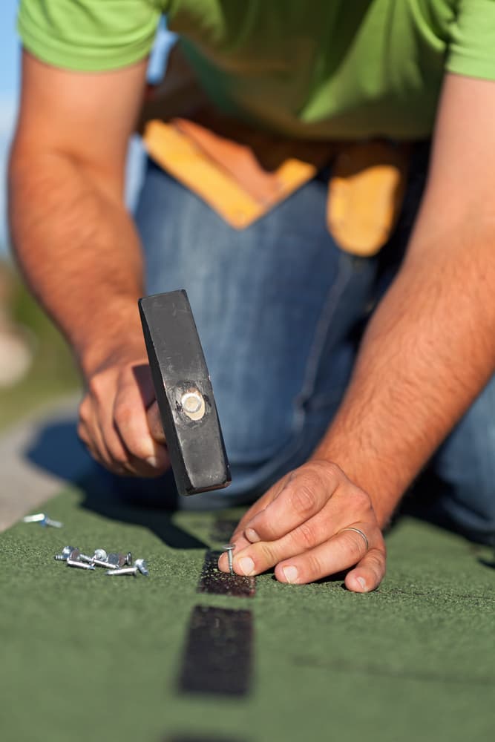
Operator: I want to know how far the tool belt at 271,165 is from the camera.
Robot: The distance from the camera to the tool belt at 271,165 comes out to 1.088 metres.
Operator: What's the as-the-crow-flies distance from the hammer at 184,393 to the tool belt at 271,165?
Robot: The tool belt at 271,165 lies at a distance from the hammer at 184,393 of about 0.485 metres.
